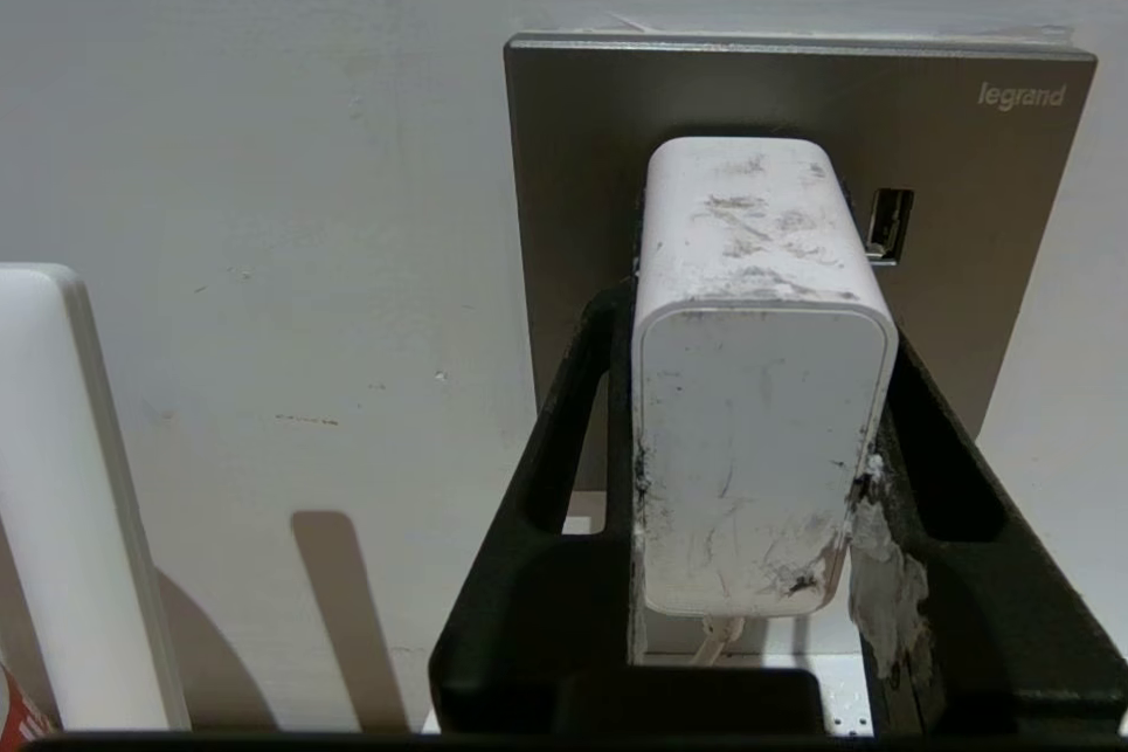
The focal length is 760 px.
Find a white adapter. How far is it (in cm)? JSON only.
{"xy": [762, 377], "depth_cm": 9.0}
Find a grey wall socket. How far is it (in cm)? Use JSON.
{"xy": [970, 144], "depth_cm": 12.0}
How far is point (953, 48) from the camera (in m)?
0.12
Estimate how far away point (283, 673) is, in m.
0.20
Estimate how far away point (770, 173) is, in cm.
11.0
